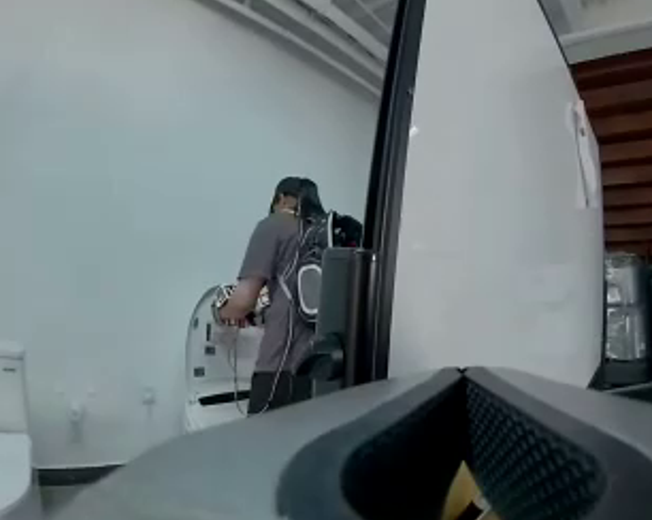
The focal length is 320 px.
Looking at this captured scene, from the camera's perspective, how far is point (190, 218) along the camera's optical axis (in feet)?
5.94

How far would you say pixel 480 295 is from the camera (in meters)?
0.27

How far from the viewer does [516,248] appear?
0.32m

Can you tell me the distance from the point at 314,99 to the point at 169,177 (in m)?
1.13

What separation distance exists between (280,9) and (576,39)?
176.4cm

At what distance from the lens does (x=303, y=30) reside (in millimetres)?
1890

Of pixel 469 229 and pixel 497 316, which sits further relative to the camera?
pixel 497 316

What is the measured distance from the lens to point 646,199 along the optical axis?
5.898 ft

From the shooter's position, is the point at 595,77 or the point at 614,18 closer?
the point at 614,18

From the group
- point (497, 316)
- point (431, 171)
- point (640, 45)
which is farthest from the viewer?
point (640, 45)

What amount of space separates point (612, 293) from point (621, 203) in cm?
87.8

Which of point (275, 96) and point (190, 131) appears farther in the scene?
point (275, 96)

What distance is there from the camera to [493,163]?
10.94 inches

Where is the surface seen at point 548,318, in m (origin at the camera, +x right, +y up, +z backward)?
(0.328, -0.105, -0.415)

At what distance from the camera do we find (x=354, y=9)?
1783 millimetres

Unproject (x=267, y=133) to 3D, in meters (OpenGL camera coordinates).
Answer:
(-0.405, 0.788, -2.036)

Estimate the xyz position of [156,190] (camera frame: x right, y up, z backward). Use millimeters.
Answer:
(-895, 326, -1697)

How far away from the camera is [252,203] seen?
2.01 m

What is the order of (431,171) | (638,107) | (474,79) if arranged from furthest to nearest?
(638,107) > (474,79) > (431,171)

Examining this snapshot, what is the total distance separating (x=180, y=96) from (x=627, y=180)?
3268 millimetres

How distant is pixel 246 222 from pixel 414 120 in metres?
1.88

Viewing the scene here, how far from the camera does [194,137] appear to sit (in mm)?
1786

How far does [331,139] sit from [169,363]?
175.2cm
